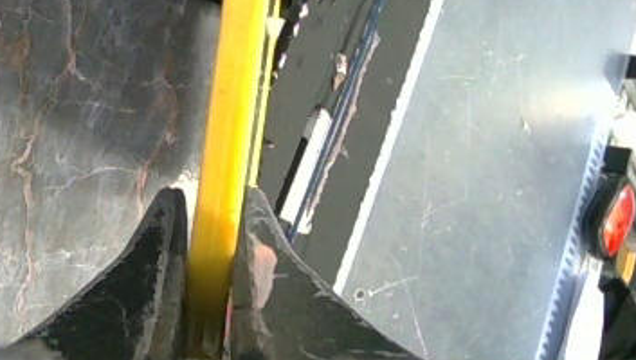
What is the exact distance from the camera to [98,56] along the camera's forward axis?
1.069 ft

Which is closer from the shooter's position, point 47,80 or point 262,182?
point 47,80

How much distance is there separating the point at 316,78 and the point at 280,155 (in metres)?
0.05

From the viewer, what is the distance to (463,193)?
0.61m

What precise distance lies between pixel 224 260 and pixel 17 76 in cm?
22.1

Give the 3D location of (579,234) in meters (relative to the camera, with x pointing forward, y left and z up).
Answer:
(0.824, -0.257, -0.052)

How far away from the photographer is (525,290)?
0.73 metres

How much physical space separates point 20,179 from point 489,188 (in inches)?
16.87

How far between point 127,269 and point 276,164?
1.092ft

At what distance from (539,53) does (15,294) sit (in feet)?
1.72

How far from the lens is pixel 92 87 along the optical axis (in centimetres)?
32.6

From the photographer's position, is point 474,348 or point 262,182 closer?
point 262,182

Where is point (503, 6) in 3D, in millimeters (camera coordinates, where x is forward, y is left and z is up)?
(633, -146, 139)

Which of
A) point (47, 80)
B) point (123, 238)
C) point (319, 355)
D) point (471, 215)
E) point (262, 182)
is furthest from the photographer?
point (471, 215)

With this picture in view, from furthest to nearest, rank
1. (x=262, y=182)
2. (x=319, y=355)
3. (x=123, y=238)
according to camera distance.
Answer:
1. (x=262, y=182)
2. (x=123, y=238)
3. (x=319, y=355)

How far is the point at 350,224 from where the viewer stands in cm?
49.3

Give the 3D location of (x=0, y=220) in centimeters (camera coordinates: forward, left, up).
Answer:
(29.9, 12.6, -1.6)

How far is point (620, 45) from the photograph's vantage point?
86.6 centimetres

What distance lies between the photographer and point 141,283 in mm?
97

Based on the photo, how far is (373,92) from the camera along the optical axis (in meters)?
0.50

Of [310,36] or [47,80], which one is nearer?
[47,80]

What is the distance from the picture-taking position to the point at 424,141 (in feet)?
1.83

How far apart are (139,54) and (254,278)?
264 mm
